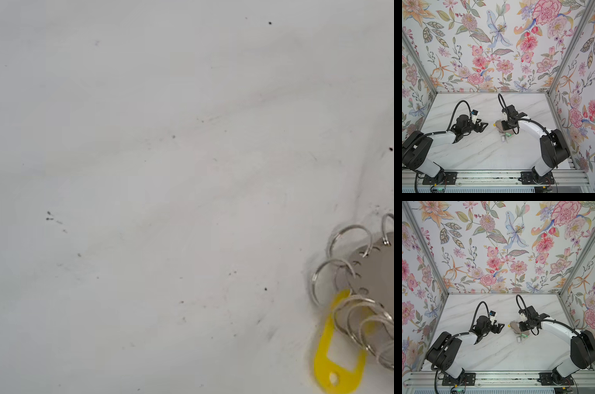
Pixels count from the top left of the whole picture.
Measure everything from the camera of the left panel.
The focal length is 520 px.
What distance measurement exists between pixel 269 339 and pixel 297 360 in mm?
14

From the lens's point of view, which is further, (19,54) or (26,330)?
(19,54)

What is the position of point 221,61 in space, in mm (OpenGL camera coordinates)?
(18, 74, -319)

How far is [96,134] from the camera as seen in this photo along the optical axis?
0.272 meters

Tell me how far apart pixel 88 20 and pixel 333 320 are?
0.677 feet

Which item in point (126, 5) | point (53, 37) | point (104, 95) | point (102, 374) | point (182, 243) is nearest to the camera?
point (102, 374)

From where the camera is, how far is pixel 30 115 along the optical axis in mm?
273

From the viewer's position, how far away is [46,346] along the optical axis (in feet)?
0.682

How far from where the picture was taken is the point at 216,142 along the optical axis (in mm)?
281

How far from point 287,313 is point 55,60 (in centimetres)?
17.0

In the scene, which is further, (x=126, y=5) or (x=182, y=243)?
(x=126, y=5)

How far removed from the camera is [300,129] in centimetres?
29.6

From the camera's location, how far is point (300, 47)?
1.124 ft

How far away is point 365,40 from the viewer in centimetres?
36.0

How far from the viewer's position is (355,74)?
13.19 inches

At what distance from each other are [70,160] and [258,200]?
3.40 inches

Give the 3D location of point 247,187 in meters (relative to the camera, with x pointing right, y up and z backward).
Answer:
(0.028, 0.004, -0.265)
